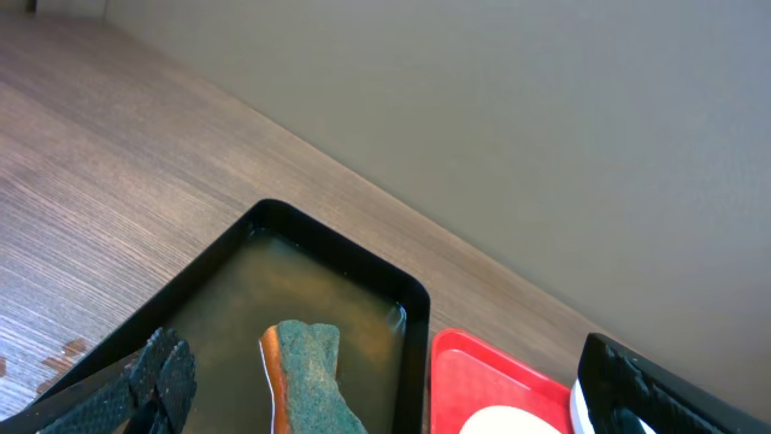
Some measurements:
**Question:** As the camera sees it, are both 'the gripper isn't left of the sponge seen at column 298, row 345' and 'the sponge seen at column 298, row 345 isn't right of the gripper' true?
(A) yes
(B) no
**Answer:** A

**Question:** Swiping the sponge seen at column 298, row 345 away from the gripper: right or left, from the camera's view?
(A) left
(B) right
**Answer:** A

